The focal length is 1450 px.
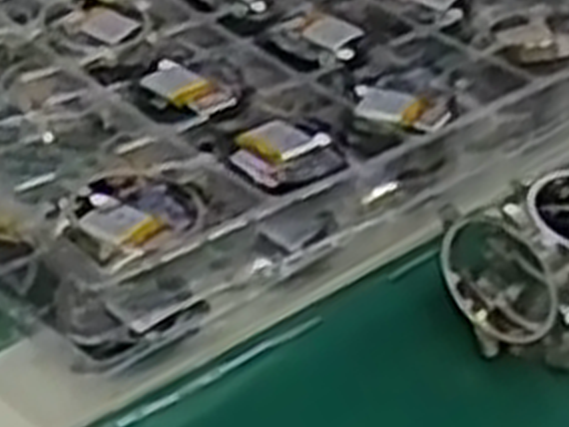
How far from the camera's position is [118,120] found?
540 mm

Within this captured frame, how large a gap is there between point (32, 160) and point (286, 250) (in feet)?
0.32

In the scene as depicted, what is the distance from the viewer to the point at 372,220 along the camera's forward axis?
1.733 ft

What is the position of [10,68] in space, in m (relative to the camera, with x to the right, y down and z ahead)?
(-0.108, -0.057, 0.563)

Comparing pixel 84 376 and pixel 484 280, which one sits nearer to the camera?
pixel 84 376

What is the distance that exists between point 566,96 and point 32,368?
0.26 metres

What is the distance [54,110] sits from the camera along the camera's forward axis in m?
0.55

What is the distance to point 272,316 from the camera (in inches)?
19.08

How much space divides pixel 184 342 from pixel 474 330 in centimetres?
9.8

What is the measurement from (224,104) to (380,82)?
64 millimetres

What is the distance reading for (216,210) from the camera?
0.49 metres

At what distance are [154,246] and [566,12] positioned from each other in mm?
232

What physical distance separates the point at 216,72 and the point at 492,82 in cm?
11.3

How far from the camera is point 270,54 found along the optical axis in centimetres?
58.2

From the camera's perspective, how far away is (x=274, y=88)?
1.853ft

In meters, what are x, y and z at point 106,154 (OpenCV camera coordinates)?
(-0.064, -0.021, 0.522)

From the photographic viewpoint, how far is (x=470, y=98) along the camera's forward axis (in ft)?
1.95

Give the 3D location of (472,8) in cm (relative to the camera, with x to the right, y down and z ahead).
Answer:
(8.1, -8.9, 63.9)

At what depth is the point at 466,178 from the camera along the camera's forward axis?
550 millimetres
